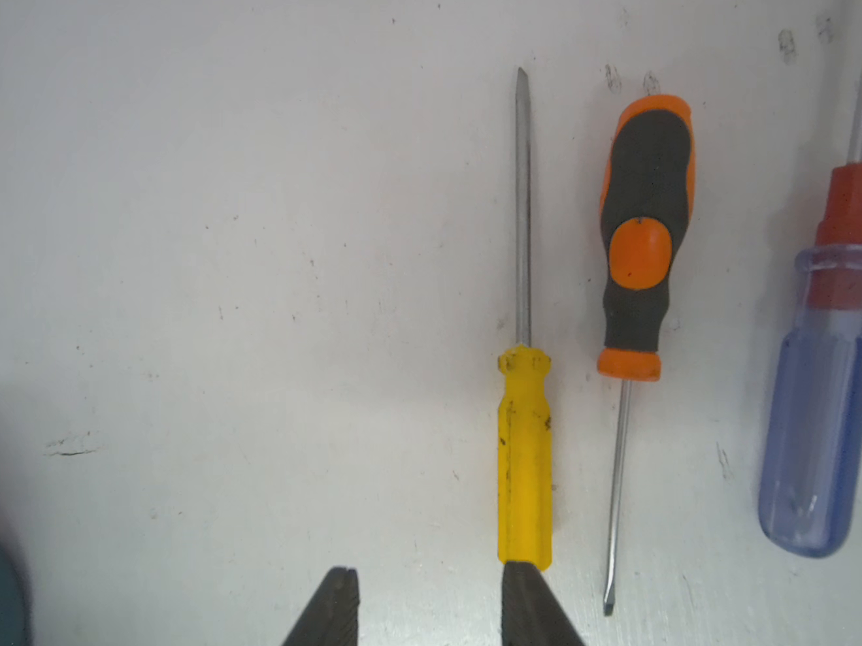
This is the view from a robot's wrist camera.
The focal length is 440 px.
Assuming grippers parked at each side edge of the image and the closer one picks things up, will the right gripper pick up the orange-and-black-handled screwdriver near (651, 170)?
yes
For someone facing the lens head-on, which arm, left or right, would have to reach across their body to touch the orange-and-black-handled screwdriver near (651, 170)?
right
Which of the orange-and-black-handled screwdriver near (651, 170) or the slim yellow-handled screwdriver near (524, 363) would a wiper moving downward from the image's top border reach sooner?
the orange-and-black-handled screwdriver
